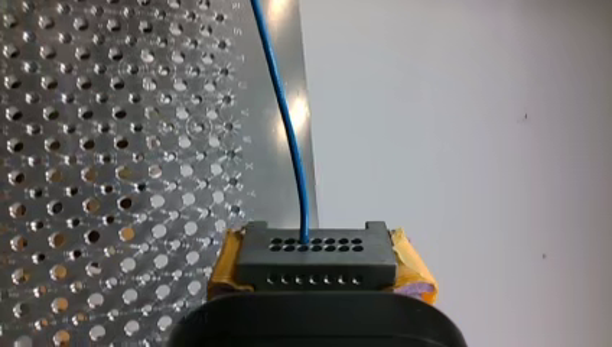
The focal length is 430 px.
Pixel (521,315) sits 1206 mm from the camera.
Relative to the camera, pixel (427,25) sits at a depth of 1211 mm.
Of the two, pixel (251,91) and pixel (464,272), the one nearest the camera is pixel (251,91).
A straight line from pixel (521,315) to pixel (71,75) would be 1261 mm long.
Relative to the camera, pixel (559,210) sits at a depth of 1276 mm.
